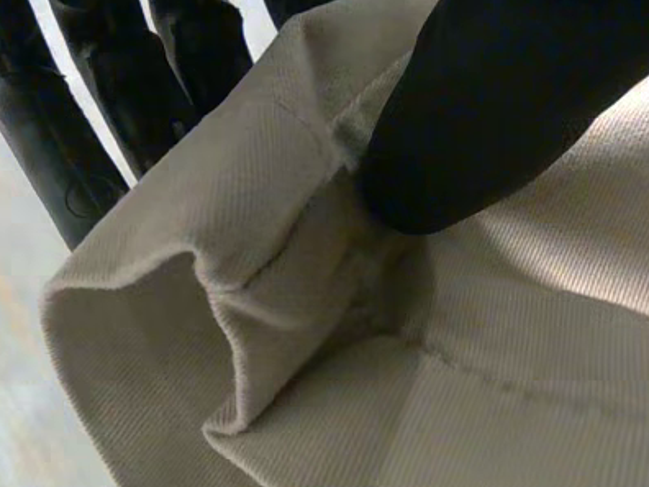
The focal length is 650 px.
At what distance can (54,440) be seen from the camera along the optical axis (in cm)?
67.4

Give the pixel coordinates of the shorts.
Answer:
(487, 430)

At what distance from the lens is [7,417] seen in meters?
0.667

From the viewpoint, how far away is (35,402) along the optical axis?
2.217 ft

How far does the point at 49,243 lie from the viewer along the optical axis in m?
0.702

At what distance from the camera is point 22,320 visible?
0.685 meters
